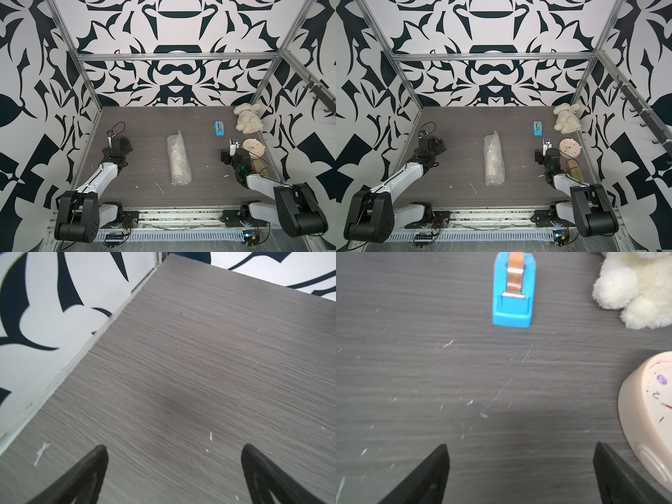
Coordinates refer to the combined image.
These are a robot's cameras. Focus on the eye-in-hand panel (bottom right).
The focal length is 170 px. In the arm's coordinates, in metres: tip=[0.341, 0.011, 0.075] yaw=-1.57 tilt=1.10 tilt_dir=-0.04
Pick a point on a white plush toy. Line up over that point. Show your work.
White plush toy: pixel (663, 263)
Spot straight below the gripper: (521, 465)
Gap right in the image ≈ 0.158 m
Gap up in the image ≈ 0.184 m
Image right, in the arm's axes = (cos(yaw), sin(yaw)) = (cos(-1.57), sin(-1.57)) = (0.001, -1.000)
Image up, in the arm's axes = (-sin(yaw), cos(yaw)) = (1.000, 0.001)
Move = gap right × image right + gap up × image up = 0.158 × (0.001, -1.000) + 0.184 × (1.000, 0.001) = (0.184, -0.158) m
Target = tip + move = (0.341, 0.011) + (0.184, -0.158) = (0.525, -0.147) m
Length of the move = √(0.184² + (-0.158)²) = 0.243 m
Already lined up (within 0.02 m)? 0.243 ≥ 0.02, so no
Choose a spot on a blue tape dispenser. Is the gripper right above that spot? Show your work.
Blue tape dispenser: pixel (514, 289)
Spot straight below the gripper: (521, 465)
Gap right in the image ≈ -0.015 m
Gap up in the image ≈ 0.172 m
Image right, in the arm's axes = (cos(yaw), sin(yaw)) = (cos(-1.57), sin(-1.57)) = (0.001, -1.000)
Image up, in the arm's axes = (-sin(yaw), cos(yaw)) = (1.000, 0.001)
Move = gap right × image right + gap up × image up = -0.015 × (0.001, -1.000) + 0.172 × (1.000, 0.001) = (0.172, 0.015) m
Target = tip + move = (0.341, 0.011) + (0.172, 0.015) = (0.513, 0.026) m
Length of the move = √(0.172² + 0.015²) = 0.173 m
Lined up (within 0.02 m)? 0.173 ≥ 0.02, so no
